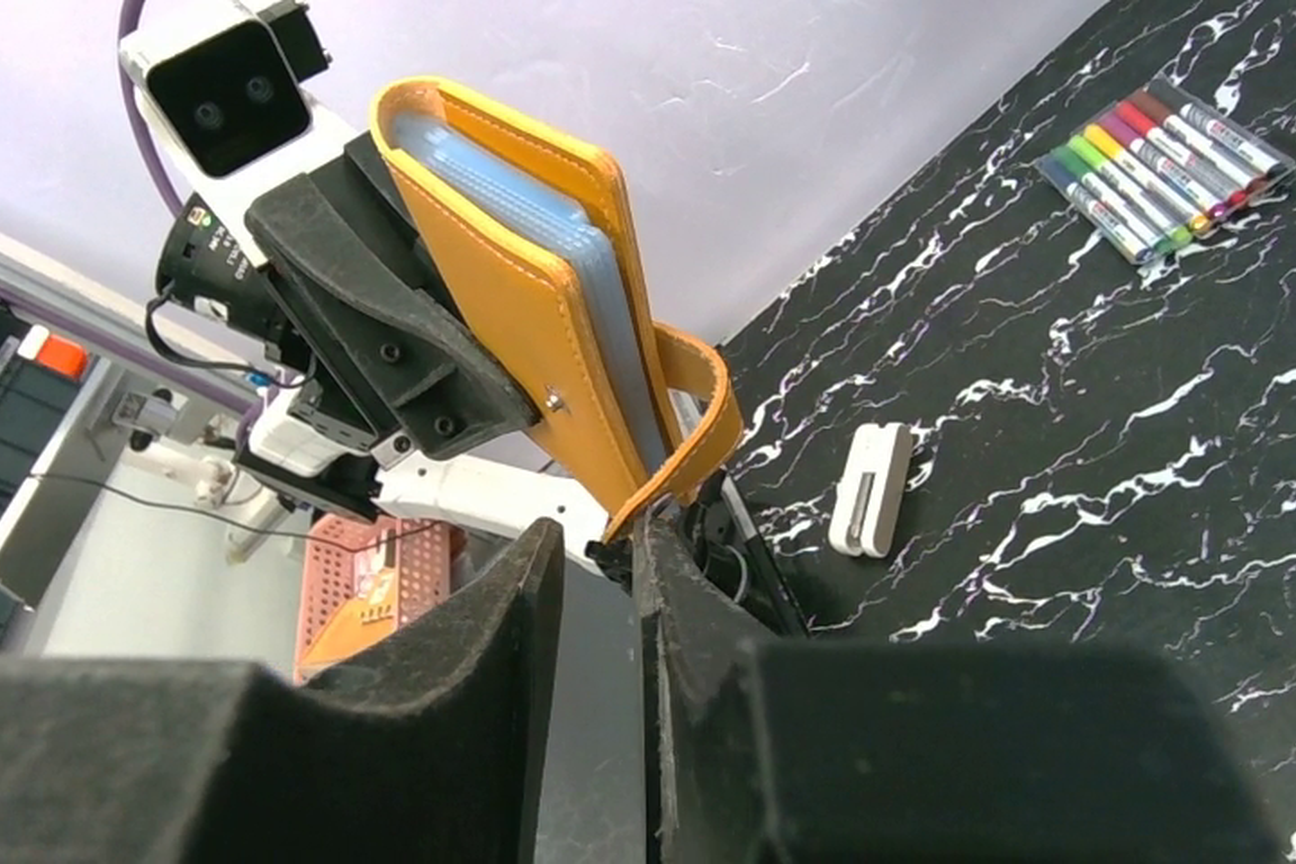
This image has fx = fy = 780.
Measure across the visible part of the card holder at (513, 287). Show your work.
Real span ≈ 9.9 cm
Edge pixels: (453, 83), (676, 494)
Span in pixels = √((676 − 453)² + (494 − 83)²) = 468 px
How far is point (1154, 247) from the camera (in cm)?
53.3
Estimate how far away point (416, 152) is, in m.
0.16
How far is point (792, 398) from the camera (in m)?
0.71
